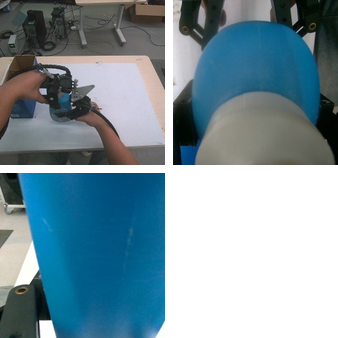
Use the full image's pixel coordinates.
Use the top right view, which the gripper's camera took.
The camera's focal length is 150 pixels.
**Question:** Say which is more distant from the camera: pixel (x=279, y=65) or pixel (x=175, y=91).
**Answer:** Pixel (x=175, y=91) is further.

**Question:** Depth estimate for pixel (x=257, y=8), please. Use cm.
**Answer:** Maybe 24.2 centimetres.

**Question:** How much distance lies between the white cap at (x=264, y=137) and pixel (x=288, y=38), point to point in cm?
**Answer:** Approximately 5.8 centimetres.

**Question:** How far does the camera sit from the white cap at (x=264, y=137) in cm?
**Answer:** I'd say 5.2 centimetres.

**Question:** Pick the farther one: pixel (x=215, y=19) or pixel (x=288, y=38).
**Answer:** The farther one is pixel (x=215, y=19).

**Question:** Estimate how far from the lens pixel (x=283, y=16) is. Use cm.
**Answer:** Close to 11.1 centimetres.

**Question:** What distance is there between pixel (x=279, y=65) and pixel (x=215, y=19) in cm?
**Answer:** Approximately 6.3 centimetres.

